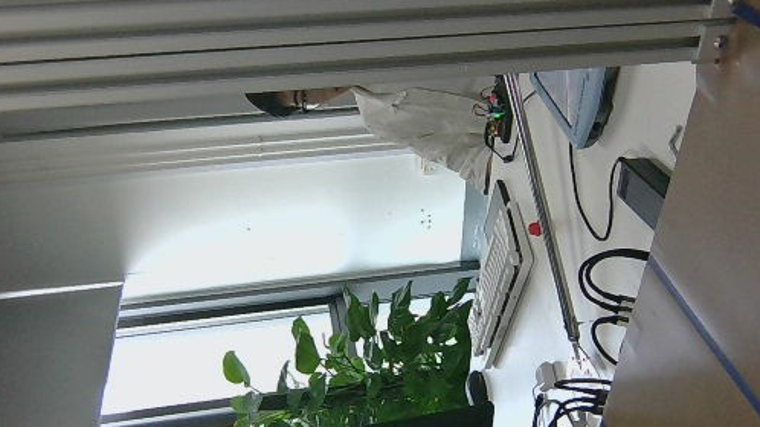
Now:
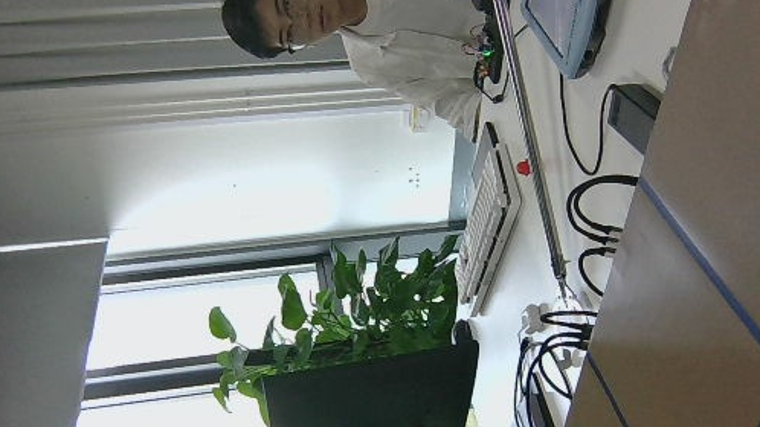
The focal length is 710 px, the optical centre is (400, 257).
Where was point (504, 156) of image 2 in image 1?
[516, 215]
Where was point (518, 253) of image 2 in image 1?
[531, 311]
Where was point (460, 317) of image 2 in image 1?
[474, 368]
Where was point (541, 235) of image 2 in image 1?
[553, 296]
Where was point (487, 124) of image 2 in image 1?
[498, 181]
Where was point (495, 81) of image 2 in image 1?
[505, 141]
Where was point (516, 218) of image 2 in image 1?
[528, 277]
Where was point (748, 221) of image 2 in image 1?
[756, 312]
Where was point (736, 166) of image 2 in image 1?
[743, 258]
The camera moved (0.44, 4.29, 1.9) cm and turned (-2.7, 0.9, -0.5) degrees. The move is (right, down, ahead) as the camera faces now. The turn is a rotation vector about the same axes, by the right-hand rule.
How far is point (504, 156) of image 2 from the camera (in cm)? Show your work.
Same point in image 1: (516, 215)
Lens distortion: small
Corrected for the turn = (516, 215) rotated by (2.7, -0.9, 0.5) degrees = (506, 182)
Shift in y = 182 − 156 = 26 px
Pixels from centre = 182 − 257 = -75 px
Depth = (focal length × move down − pixels from centre × move ahead) ÷ shift = (710 × 4.29 − (-75) × 1.9) ÷ 26 = (3045.9 − (-142.5)) ÷ 26 = 3188.4 ÷ 26 = 122.6 cm
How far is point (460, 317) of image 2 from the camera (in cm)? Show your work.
Same point in image 1: (474, 368)
Lens distortion: small
Corrected for the turn = (474, 368) rotated by (2.7, -0.9, 0.5) degrees = (461, 334)
Shift in y = 334 − 317 = 17 px
Pixels from centre = 334 − 257 = 77 px
Depth = (focal length × move down − pixels from centre × move ahead) ÷ shift = (710 × 4.29 − 77 × 1.9) ÷ 17 = (3045.9 − 146.3) ÷ 17 = 2899.6 ÷ 17 = 170.6 cm
